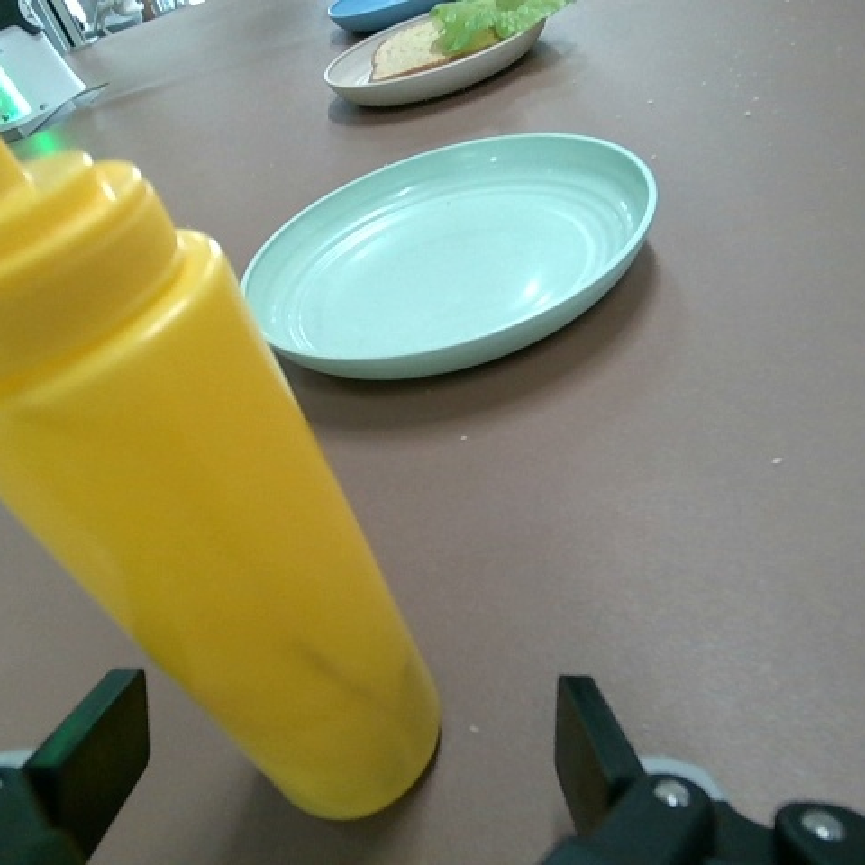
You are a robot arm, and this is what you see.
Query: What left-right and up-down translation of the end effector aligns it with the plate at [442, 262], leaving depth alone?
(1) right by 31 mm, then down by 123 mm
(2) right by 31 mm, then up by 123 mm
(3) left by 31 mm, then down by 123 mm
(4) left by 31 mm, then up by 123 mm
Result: (2) right by 31 mm, then up by 123 mm
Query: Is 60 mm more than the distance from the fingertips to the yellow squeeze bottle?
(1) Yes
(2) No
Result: (2) No
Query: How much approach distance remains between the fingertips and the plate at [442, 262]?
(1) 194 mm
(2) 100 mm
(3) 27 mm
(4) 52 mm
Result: (1) 194 mm
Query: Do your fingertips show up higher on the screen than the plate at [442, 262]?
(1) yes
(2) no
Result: (2) no
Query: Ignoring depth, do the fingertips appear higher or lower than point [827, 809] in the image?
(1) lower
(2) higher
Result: (2) higher
